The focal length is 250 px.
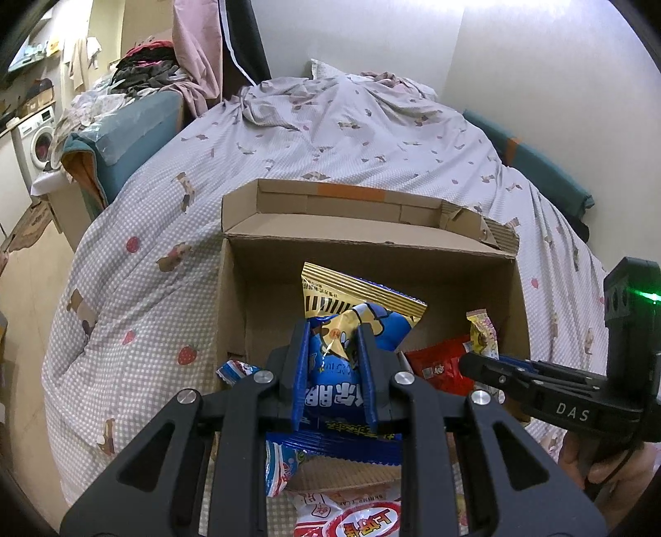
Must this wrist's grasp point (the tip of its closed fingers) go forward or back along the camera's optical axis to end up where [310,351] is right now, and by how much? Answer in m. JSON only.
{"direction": "back", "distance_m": 0.024}

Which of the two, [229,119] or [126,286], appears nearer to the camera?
[126,286]

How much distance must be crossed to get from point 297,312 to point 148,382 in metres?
0.190

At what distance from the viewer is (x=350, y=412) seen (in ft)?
0.295

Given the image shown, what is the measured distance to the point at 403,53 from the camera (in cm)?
112.8

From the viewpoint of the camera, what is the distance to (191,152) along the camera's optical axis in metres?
0.434

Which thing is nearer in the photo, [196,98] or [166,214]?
[166,214]

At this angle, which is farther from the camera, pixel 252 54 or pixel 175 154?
pixel 252 54

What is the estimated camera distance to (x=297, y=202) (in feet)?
1.129

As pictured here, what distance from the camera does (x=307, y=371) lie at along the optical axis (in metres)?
0.097

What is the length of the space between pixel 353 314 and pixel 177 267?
278 mm

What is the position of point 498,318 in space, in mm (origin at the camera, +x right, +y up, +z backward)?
(187, -60, -237)

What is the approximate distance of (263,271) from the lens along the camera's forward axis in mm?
231

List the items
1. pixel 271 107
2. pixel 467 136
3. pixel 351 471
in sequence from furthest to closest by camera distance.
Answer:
pixel 467 136
pixel 271 107
pixel 351 471

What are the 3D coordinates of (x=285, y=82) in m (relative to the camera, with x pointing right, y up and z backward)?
(-0.215, 0.836, -0.938)

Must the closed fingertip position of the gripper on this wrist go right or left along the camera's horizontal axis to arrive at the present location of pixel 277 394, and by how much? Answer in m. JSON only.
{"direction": "left", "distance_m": 0.018}

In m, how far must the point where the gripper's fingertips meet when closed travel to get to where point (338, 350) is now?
0.027

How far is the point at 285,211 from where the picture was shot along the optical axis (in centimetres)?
34.3

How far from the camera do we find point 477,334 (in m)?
0.165

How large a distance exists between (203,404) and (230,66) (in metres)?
1.234

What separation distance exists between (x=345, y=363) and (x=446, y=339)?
0.228 m

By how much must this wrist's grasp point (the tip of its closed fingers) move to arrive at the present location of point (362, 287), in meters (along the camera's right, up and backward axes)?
(0.016, 0.023, -0.004)

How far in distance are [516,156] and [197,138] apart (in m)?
1.321

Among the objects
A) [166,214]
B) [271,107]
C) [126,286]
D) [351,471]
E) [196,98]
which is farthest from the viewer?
[271,107]

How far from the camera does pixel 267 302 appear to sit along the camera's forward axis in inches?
10.29

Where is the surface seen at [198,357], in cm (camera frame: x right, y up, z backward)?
(-14.6, -10.1, -23.9)

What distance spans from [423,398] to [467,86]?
1830 mm
